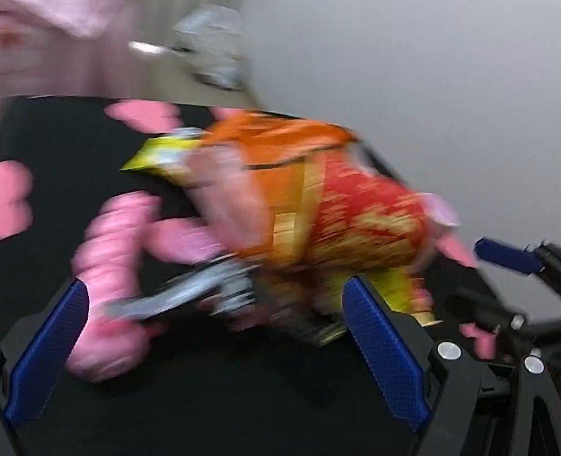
How much is the distance from the spot at [397, 253] to the spot at [173, 337] (millimetres)? A rough figure will do. Return JSON.
Answer:
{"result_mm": 148}
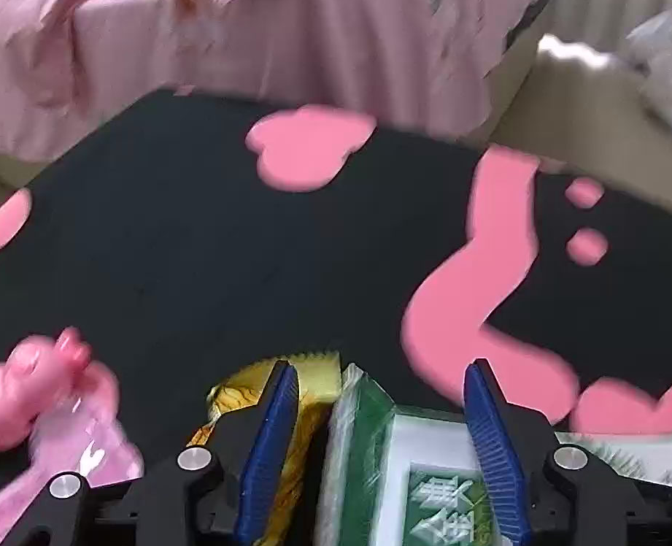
How much is the distance from the spot at [300, 509] to the spot at [276, 293] (millimetres)? A rough figure will do. Return JSON.
Answer:
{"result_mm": 91}
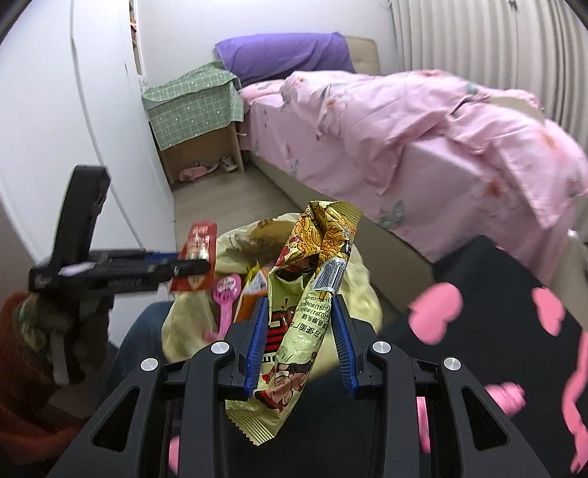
How much is the distance from the spot at [164, 280] to the spot at [292, 412] (millimetres)? A rough figure will do. Return JSON.
Answer:
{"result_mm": 152}
